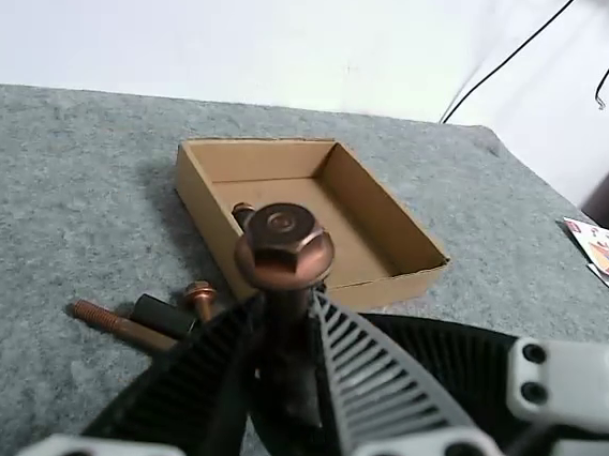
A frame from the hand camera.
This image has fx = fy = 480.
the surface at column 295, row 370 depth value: 12.2 cm
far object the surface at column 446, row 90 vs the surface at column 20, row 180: the surface at column 446, row 90
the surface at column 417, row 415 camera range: 8.6 cm
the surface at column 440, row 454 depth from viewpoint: 7.5 cm
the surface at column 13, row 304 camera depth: 25.1 cm
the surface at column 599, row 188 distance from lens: 107.4 cm
